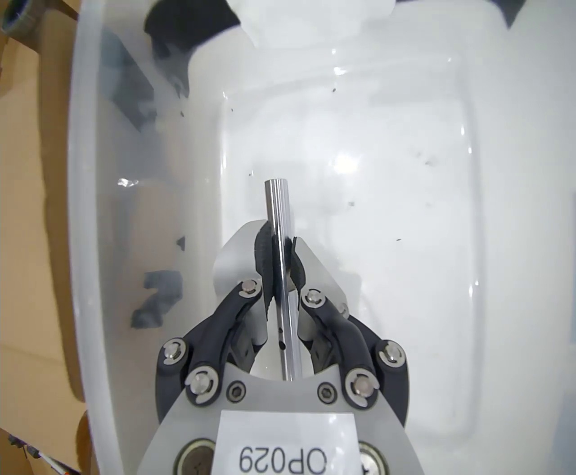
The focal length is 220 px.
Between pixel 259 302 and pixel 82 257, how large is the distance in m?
0.07

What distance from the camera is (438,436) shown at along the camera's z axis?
13.1 centimetres

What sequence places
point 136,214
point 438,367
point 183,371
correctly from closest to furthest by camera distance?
1. point 183,371
2. point 136,214
3. point 438,367

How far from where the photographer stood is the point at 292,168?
0.500ft

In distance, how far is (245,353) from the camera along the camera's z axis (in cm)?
8.5

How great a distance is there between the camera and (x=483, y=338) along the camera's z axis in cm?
12.7

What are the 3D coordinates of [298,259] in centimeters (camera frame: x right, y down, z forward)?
(1.0, 0.9, 11.3)

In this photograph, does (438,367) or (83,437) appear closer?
(83,437)

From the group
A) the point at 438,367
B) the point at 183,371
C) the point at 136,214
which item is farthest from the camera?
the point at 438,367

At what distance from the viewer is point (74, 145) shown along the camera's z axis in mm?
74

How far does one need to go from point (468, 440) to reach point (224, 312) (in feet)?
0.62

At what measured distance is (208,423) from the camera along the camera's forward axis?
51 mm

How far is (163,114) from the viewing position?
11.5cm

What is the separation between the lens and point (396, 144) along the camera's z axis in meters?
0.14

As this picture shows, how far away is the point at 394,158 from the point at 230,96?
0.13 m

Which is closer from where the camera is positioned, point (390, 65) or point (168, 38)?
point (168, 38)

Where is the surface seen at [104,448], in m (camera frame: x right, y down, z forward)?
(-0.068, 0.081, 0.075)

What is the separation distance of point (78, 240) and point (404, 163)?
174 millimetres

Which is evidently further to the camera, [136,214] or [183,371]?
[136,214]

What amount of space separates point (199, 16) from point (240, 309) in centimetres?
14.8

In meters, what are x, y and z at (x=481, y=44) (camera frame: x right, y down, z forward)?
(0.135, -0.131, 0.125)

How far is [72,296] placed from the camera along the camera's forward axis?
74 mm
